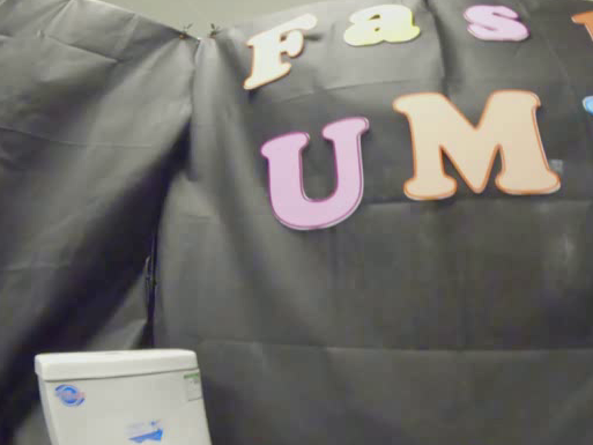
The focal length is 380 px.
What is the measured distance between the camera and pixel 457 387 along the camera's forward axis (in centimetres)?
66.0

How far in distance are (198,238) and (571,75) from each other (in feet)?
3.571

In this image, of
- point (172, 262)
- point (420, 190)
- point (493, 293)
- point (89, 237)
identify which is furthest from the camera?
point (172, 262)

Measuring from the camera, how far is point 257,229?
1.002 m

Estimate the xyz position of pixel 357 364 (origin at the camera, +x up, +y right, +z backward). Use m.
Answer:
(-0.360, 0.131, -0.776)

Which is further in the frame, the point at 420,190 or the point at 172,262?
the point at 172,262

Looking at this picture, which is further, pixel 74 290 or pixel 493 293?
pixel 74 290

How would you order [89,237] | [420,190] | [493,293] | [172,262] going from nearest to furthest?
[493,293] < [420,190] < [89,237] < [172,262]

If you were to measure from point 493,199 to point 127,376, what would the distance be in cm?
84.0

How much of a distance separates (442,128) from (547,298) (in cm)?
48.3

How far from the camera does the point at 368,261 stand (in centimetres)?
83.6

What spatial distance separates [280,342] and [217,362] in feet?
0.653

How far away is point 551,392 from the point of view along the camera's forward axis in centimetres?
56.4

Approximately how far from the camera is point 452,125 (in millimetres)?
782

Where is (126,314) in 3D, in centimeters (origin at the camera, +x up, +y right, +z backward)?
(-25.3, -47.2, -93.5)

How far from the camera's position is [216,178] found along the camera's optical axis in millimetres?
1117

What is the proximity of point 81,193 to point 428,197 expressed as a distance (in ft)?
2.873

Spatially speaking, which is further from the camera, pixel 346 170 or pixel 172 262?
pixel 172 262

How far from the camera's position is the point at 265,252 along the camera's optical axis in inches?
38.25

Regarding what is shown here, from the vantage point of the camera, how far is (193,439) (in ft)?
2.228

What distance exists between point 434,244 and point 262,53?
0.895m

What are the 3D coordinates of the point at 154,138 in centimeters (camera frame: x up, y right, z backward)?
(32.3, -44.8, -111.4)

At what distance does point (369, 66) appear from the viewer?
36.88 inches
